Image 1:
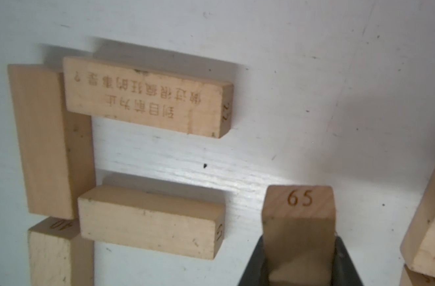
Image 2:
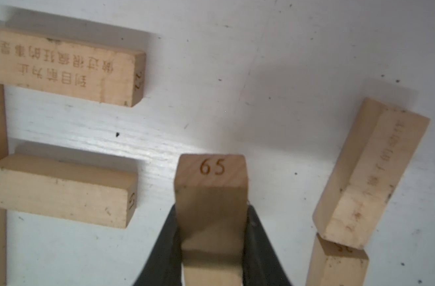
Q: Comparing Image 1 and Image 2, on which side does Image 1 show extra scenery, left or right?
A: left
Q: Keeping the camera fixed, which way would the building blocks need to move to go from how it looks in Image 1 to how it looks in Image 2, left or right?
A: left
